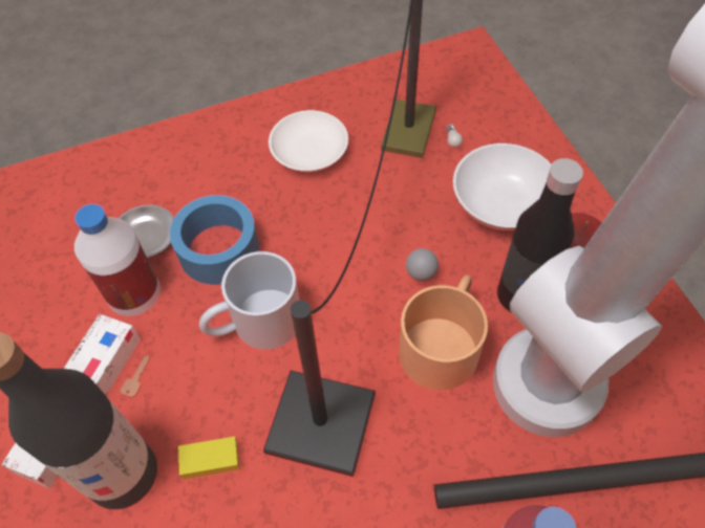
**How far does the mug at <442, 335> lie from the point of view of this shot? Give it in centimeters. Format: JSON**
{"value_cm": 82.1}

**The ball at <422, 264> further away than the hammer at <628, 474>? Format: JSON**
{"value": true}

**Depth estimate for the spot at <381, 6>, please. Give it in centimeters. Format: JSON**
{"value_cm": 216.7}

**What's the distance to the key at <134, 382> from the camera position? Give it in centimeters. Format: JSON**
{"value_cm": 79.9}

